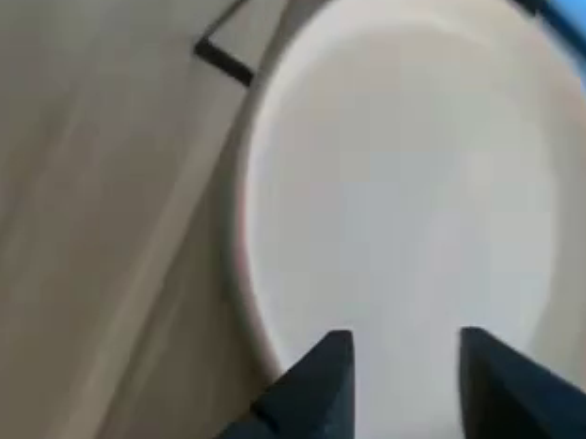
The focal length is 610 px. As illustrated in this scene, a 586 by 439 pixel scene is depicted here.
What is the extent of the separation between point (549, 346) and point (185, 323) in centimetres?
16.7

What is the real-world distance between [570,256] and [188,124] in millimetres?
216

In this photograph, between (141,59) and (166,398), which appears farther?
(141,59)

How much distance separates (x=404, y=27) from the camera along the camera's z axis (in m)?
0.23

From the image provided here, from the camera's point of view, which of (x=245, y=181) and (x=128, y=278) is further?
(x=128, y=278)

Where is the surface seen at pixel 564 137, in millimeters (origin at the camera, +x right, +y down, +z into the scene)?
(124, -37, 269)

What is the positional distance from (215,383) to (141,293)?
0.498 ft

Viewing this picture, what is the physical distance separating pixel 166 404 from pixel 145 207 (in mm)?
172

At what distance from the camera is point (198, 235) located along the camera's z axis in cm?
19.5

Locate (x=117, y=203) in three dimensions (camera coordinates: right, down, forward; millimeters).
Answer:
(-91, -8, 329)

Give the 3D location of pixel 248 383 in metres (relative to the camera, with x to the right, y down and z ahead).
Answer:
(-0.014, 0.052, 0.191)

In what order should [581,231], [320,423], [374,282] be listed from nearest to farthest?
1. [320,423]
2. [374,282]
3. [581,231]

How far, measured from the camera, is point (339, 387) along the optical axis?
80 millimetres

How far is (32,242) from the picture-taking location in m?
0.31

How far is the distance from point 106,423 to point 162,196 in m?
0.18

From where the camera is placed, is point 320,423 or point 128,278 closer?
point 320,423

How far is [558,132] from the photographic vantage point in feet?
0.88

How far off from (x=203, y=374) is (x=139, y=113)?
0.19 meters

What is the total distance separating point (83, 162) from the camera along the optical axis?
12.73 inches

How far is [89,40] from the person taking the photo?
0.33m

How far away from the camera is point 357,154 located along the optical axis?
22.4 centimetres

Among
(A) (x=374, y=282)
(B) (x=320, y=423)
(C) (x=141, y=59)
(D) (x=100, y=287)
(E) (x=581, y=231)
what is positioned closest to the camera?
(B) (x=320, y=423)

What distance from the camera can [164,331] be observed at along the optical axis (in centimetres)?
18.4
